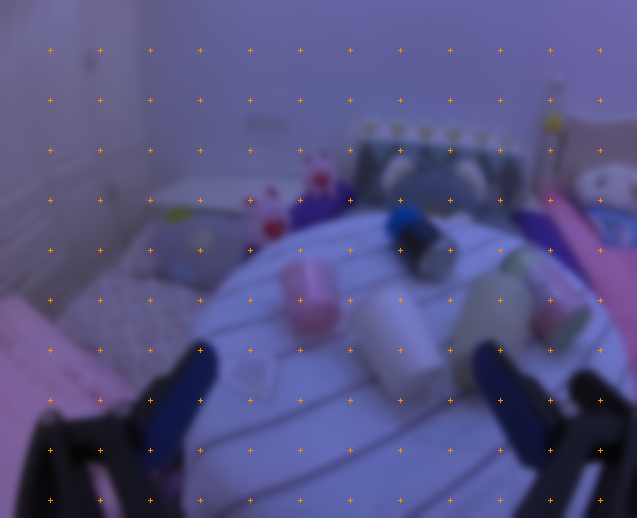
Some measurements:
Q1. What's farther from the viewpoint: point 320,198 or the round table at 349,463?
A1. Point 320,198.

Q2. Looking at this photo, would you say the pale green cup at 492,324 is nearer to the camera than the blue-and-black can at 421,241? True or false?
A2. True.

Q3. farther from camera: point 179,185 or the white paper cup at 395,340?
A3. Point 179,185.

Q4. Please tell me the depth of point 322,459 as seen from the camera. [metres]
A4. 0.206 m.

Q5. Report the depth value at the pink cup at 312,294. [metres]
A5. 0.308 m.

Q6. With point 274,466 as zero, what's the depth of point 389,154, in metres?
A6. 0.873 m.

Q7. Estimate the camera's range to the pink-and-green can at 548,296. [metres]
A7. 0.265 m.

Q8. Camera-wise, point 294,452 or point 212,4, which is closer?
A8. Point 294,452.

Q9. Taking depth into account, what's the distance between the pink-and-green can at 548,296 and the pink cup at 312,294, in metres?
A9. 0.261 m.

